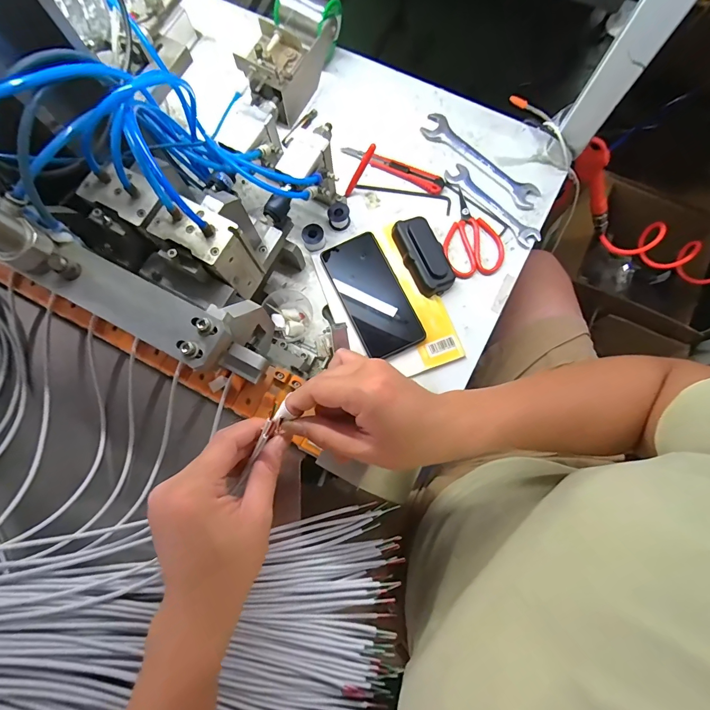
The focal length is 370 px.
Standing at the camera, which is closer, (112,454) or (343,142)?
(112,454)

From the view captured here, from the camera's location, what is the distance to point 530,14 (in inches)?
36.36

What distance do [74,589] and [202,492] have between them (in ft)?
0.541

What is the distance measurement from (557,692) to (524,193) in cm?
52.7

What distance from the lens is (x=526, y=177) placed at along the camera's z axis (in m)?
0.531

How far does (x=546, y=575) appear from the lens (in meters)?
0.236

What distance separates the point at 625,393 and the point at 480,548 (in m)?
0.181

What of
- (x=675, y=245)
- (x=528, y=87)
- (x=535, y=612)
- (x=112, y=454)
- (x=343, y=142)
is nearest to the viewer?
(x=535, y=612)

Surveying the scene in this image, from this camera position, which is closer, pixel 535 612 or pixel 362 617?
pixel 535 612

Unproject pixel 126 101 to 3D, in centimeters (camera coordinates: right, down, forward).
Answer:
(-17.9, -19.8, 29.1)

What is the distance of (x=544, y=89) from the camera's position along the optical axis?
95.8 cm

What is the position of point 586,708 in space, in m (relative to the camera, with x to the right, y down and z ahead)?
(0.109, 0.166, 0.175)

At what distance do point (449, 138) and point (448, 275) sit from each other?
0.218m

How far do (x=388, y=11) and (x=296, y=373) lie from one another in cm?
158.4

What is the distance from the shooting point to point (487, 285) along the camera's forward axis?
1.625 feet

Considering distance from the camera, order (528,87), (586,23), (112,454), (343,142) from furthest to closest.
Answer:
(528,87) > (586,23) > (343,142) > (112,454)

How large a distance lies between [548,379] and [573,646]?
18.7 centimetres

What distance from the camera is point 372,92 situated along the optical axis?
0.561 meters

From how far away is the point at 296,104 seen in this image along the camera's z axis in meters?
0.537

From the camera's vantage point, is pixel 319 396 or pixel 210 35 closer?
pixel 319 396

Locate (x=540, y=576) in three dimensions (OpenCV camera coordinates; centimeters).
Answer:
(11.9, 14.2, 23.8)

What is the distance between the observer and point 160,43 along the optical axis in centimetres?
44.5

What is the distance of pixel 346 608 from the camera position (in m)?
0.311
